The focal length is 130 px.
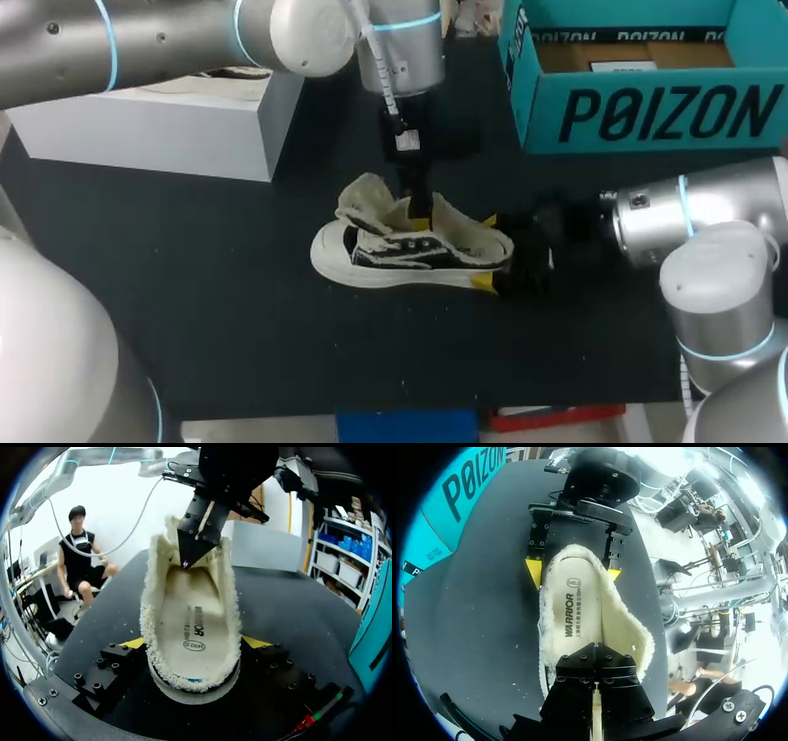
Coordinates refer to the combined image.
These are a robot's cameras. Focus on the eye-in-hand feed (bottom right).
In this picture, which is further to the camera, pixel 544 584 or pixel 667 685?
pixel 667 685

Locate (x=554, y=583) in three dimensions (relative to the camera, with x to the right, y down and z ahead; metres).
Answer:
(-0.048, -0.016, 0.144)

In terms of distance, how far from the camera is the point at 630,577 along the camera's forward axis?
0.226 m

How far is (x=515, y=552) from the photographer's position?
0.155 meters

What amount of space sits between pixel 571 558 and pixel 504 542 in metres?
0.117

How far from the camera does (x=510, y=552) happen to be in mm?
152

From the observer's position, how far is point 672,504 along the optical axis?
51.41 inches

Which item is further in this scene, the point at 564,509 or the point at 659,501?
the point at 659,501

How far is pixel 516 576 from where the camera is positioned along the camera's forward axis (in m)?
0.152

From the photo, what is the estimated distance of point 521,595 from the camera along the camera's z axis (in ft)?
0.496

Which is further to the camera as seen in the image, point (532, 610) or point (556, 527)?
point (556, 527)

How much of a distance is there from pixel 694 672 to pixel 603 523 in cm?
267.9

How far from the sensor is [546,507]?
0.371 feet

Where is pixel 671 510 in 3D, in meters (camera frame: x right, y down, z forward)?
(1.134, -1.320, 1.364)

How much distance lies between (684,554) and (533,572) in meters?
2.519

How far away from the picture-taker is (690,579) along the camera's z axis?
1.577 m

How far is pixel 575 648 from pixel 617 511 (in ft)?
0.573
